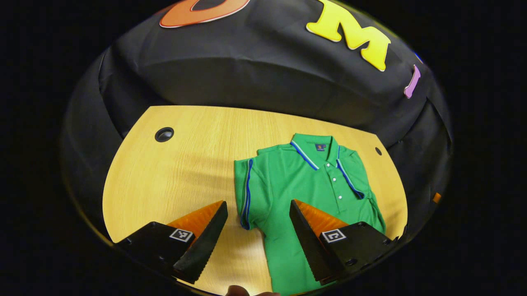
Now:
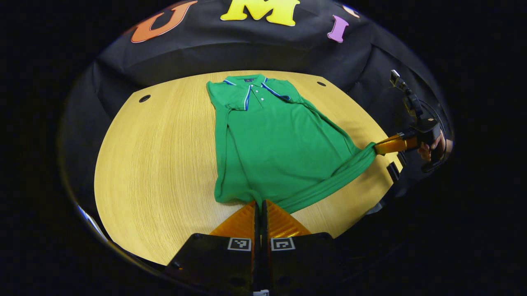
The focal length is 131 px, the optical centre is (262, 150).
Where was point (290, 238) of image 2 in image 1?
on the gripper
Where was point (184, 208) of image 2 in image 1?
out of view
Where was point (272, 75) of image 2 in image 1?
[340, 134]
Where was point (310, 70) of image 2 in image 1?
[369, 126]
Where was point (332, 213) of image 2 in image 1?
out of view
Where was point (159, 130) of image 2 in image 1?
hidden
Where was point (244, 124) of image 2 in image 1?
hidden
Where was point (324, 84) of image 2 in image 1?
[380, 152]
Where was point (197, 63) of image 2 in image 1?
[252, 91]
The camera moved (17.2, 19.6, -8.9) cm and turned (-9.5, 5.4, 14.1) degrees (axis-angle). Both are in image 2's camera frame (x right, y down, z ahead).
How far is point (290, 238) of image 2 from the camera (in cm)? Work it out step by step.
In image 1: it moves with the camera, so can't triangulate
Estimated depth ~ 6.7 cm
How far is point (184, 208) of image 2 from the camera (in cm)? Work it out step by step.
In image 1: out of view, so can't triangulate
Estimated depth ~ 16.5 cm
